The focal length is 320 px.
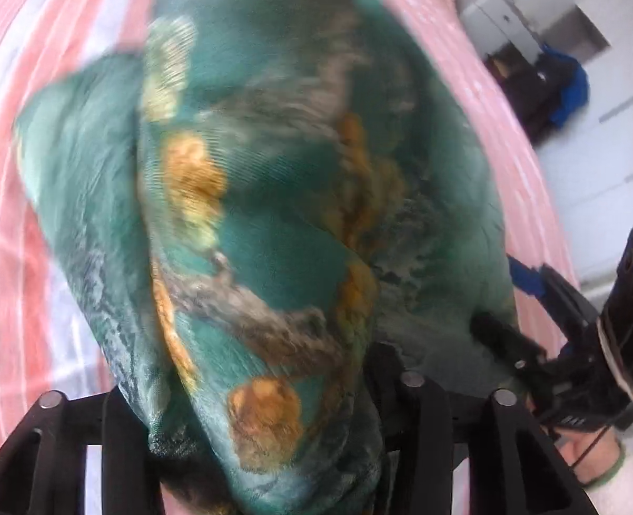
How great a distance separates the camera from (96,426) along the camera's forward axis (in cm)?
5.8

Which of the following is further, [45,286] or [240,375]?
[45,286]

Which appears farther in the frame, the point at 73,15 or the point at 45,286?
the point at 73,15

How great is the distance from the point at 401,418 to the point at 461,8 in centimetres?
216.4

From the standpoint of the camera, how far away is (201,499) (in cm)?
5.8

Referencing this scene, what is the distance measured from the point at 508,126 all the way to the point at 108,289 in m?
0.92

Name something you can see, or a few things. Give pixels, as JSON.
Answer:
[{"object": "teal floral garment", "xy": [278, 202]}]

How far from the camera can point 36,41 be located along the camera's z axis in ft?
0.42

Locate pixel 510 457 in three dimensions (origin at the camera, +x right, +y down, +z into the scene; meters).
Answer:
(0.044, 0.044, 0.051)

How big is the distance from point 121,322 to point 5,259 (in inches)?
4.82

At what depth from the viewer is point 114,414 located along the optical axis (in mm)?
59

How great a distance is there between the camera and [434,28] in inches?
27.66

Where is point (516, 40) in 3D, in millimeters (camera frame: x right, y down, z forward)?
(1500, -1477, 1572)

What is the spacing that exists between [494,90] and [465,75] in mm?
190

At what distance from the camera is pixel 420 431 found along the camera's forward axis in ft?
0.20

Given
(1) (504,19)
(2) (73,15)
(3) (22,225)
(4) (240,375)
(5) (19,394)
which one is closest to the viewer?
(4) (240,375)

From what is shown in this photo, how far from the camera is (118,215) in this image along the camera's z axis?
7.1cm

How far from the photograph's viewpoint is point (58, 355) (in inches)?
4.60
